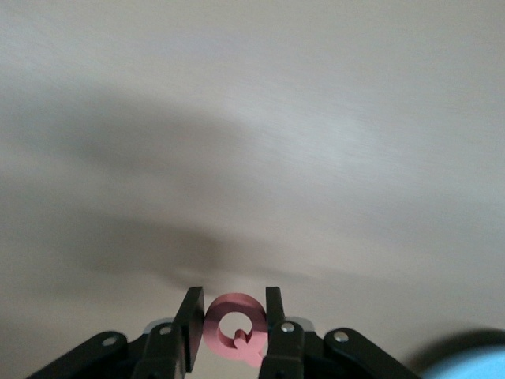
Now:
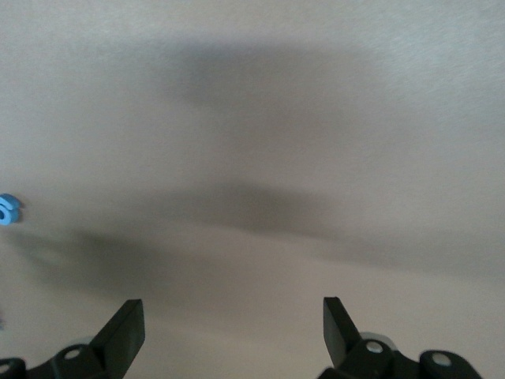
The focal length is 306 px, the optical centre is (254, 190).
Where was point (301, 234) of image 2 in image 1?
[53, 298]
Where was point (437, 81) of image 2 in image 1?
[183, 159]
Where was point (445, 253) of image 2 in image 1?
hidden
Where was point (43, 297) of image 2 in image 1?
out of view
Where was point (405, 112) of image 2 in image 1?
[157, 182]
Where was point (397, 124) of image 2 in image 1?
[150, 191]
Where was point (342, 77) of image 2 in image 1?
[99, 140]
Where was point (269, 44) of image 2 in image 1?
[26, 94]
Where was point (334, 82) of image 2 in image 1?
[92, 143]
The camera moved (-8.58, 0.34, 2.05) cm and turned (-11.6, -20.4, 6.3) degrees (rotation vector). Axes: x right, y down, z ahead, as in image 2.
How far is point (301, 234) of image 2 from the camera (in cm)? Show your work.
Same point in image 1: (53, 298)
Lens distortion: small
With the camera's turn undone = (53, 298) rotated by (11.6, 20.4, -6.3) degrees = (197, 234)
Shift in x = 197 - 301 = -104 px
Pixels from centre = 197 - 254 = -57 px
Depth = (focal length * move right - pixels from centre * move ahead) / shift = (306 * (-8.58) - (-57) * 2.05) / (-104) = (-2625.48 - (-116.85)) / (-104) = -2508.63 / (-104) = 24.1 cm
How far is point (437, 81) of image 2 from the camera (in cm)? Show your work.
Same point in image 1: (183, 159)
Lens distortion: small
With the camera's turn undone = (183, 159) rotated by (11.6, 20.4, -6.3) degrees = (286, 97)
Shift in x = 286 - 437 = -151 px
Pixels from centre = 286 - 254 = 32 px
Depth = (focal length * move right - pixels from centre * move ahead) / shift = (306 * (-8.58) - 32 * 2.05) / (-151) = (-2625.48 - 65.6) / (-151) = -2691.08 / (-151) = 17.8 cm
